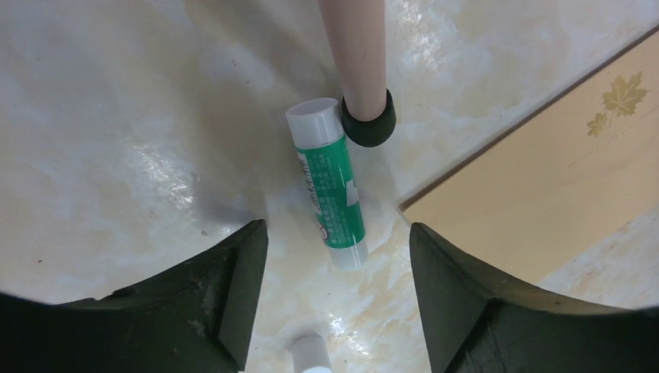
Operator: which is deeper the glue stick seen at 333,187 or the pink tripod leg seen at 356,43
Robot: The glue stick.
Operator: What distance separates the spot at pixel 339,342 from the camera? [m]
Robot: 0.201 m.
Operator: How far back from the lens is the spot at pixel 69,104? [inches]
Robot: 4.6 in.
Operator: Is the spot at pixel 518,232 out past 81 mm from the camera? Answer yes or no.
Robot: Yes.
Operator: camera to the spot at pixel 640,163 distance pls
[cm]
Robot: 18.6 cm.
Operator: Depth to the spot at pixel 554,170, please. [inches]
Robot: 6.9 in.
